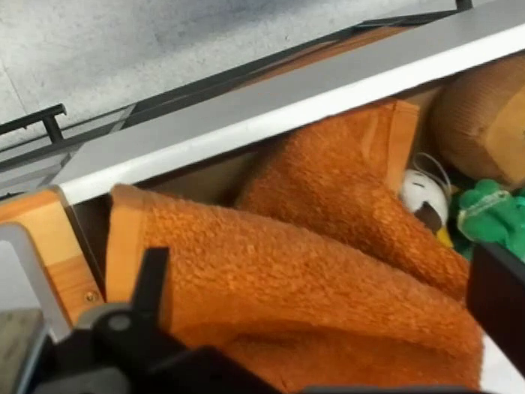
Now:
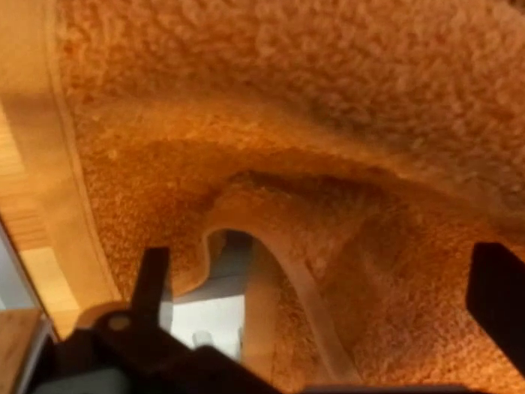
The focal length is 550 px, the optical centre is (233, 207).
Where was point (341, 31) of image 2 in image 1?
[264, 262]
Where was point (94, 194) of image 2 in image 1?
hidden
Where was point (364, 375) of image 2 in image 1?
out of view
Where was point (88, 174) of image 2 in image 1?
hidden
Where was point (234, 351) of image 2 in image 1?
out of view
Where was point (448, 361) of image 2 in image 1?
out of view
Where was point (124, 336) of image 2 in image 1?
on the gripper
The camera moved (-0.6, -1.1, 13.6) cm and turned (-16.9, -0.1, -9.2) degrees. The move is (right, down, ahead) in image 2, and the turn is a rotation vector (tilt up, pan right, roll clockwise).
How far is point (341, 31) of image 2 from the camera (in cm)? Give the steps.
Match in image 1: (264, 262)
Lens distortion: small
Without the rotation = (264, 262) rotated by (16.9, 0.1, 9.2) degrees = (269, 103)
Parallax in x = 269 − 341 = -72 px
Pixels from centre = 269 − 233 = 36 px
Depth = (focal length × move right − pixels from centre × move ahead) / parallax = (550 × (-0.6) − 36 × 13.6) / (-72) = (-330 − 489.6) / (-72) = -819.6 / (-72) = 11.4 cm
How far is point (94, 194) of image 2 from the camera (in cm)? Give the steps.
Match in image 1: hidden, so can't triangulate
Estimated depth ≈ 14.9 cm
